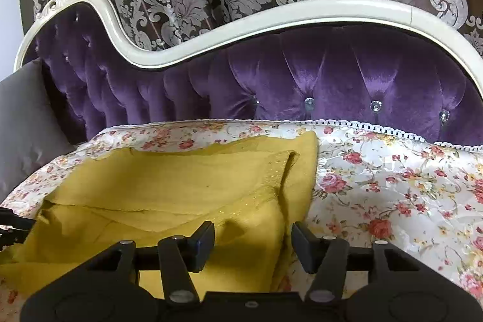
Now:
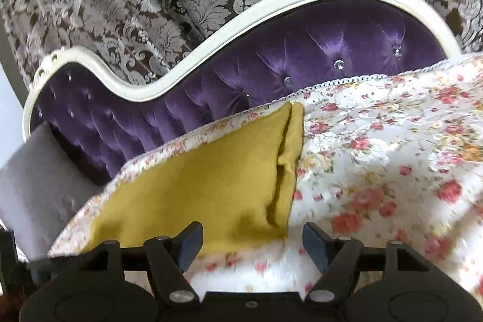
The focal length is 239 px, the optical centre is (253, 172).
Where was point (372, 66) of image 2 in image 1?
[413, 123]
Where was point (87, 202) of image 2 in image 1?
[53, 160]
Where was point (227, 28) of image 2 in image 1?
[260, 17]
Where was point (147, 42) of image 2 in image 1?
[167, 4]
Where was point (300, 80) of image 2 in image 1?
[327, 108]
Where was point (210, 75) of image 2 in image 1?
[222, 65]
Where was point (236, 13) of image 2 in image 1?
[277, 4]
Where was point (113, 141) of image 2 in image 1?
[99, 100]
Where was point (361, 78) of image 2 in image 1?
[396, 133]
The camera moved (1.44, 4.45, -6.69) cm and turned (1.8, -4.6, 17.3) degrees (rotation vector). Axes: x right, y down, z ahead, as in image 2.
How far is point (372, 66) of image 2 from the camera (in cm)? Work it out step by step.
Same point in image 1: (413, 123)
Lens distortion: too large to triangulate
Estimated depth ≈ 30.0 cm
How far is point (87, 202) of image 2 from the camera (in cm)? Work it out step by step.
Same point in image 1: (53, 160)
Lens distortion: too large to triangulate
Estimated depth ≈ 56.3 cm
